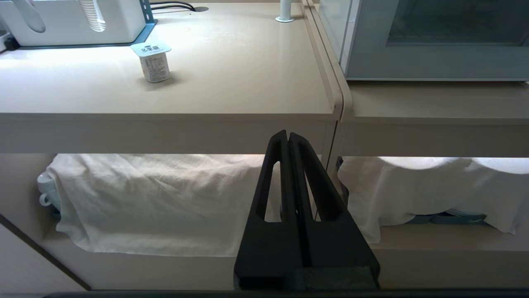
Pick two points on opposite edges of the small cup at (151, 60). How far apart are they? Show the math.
Physical size: about 7.4 cm
Endpoints: (150, 42), (153, 82)
Size in pixels = sqrt((153 - 150)^2 + (82 - 42)^2) = 40 px
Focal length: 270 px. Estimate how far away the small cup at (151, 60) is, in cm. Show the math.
Distance from the camera = focal length * physical size / size in pixels = 270 * 7.4 / 40 = 50.0 cm
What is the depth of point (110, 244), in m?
0.816
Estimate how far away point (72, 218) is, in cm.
82.1
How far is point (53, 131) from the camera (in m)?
0.486
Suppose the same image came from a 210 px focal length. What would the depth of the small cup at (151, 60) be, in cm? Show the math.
Distance from the camera = focal length * physical size / size in pixels = 210 * 7.4 / 40 = 38.9 cm
